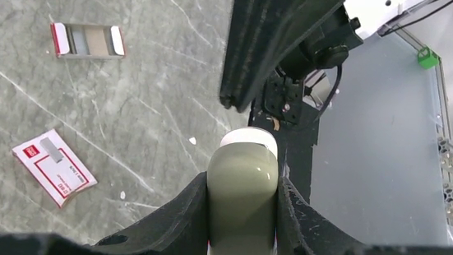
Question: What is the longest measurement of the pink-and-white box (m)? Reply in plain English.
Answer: The object referred to as the pink-and-white box is roughly 0.063 m long.

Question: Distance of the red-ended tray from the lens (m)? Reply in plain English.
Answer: The red-ended tray has a depth from the camera of 0.364 m.

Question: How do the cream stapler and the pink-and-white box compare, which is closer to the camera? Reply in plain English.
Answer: Comparing the cream stapler and the pink-and-white box, the smaller distance from the camera belongs to the cream stapler.

